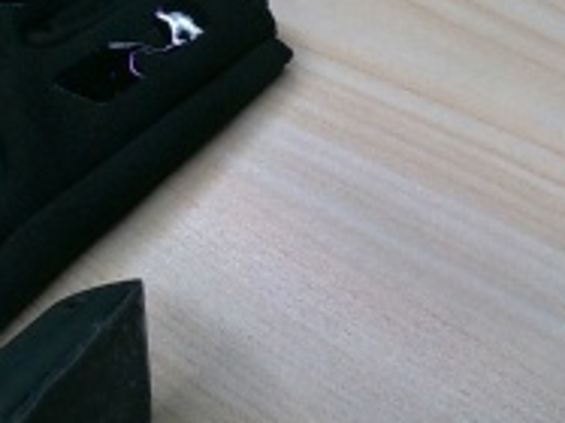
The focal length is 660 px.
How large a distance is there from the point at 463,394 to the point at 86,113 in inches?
3.29

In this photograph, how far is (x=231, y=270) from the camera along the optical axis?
0.12 m

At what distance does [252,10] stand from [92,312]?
0.08 meters

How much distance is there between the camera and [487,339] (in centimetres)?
10.5

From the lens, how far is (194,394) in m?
0.10

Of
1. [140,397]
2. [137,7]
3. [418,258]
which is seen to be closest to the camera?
[140,397]

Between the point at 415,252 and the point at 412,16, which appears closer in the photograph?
the point at 415,252

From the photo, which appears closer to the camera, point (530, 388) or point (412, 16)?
point (530, 388)

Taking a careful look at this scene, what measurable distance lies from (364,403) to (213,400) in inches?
0.94

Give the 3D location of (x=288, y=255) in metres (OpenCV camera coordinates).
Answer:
(0.001, 0.008, 0.117)

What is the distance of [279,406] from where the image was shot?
10.2 centimetres

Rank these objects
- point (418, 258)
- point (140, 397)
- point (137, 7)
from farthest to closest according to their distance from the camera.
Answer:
point (137, 7)
point (418, 258)
point (140, 397)

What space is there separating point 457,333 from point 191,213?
53 millimetres

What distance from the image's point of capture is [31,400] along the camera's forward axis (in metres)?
0.06

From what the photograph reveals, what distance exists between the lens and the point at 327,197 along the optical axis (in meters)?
0.12

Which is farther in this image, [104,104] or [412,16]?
[412,16]

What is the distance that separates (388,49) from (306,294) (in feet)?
0.20

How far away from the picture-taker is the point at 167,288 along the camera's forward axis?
11.5 centimetres

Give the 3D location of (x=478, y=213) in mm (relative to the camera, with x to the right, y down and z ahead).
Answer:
(36, 0, 119)

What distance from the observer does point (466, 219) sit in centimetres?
11.8

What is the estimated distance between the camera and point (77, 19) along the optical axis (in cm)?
14.1

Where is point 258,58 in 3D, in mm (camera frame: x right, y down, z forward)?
(-4, -31, 138)

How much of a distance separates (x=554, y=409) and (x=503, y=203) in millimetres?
39
